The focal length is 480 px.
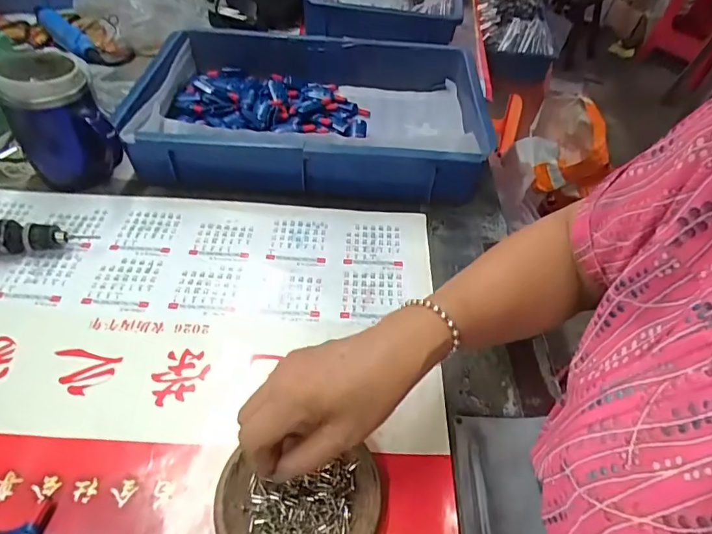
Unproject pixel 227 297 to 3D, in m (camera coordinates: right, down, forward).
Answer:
(-0.126, 0.029, 0.463)

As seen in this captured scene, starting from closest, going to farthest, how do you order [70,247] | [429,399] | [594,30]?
[429,399]
[70,247]
[594,30]

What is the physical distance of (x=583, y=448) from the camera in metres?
0.259

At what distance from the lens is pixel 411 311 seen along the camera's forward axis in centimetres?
33.9

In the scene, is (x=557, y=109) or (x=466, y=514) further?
(x=557, y=109)

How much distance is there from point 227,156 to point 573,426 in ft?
1.396

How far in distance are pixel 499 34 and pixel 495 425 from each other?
1.079 meters

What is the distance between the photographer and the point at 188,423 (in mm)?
377

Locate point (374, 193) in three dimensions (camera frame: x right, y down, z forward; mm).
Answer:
(22, -88, 566)

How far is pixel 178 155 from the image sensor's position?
525mm

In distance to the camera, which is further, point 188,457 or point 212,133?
point 212,133

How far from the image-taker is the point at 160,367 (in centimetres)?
40.8

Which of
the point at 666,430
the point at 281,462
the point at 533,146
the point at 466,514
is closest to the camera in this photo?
the point at 666,430

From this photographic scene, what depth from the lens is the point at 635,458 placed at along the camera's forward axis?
232 mm

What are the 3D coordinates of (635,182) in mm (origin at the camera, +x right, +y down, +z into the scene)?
(175, -53, 298)

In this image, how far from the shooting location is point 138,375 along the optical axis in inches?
15.84

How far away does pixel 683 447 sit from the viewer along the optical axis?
21.4 cm

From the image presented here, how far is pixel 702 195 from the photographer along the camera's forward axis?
218 millimetres

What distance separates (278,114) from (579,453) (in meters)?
0.537

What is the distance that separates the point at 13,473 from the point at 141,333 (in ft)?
0.444

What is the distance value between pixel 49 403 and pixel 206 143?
28.5 cm

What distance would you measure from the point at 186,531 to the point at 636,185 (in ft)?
1.221

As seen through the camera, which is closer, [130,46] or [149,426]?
[149,426]
